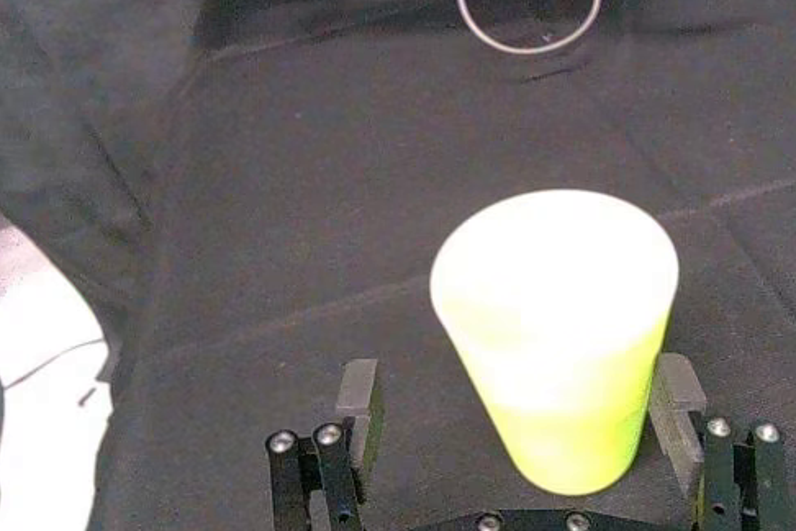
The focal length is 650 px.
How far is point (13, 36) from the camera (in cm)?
75.1
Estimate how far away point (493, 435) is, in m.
0.230
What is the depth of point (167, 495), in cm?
22.8
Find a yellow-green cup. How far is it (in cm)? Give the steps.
Location: (554, 285)
Edges: (435, 308), (654, 361)
Span in pixels = sqrt((654 - 435)**2 + (361 - 308)**2) = 225 px
Actual span ~ 6.0 cm
Depth = focal length * actual span / span in pixels = 650 * 6.0 / 225 = 17.3 cm
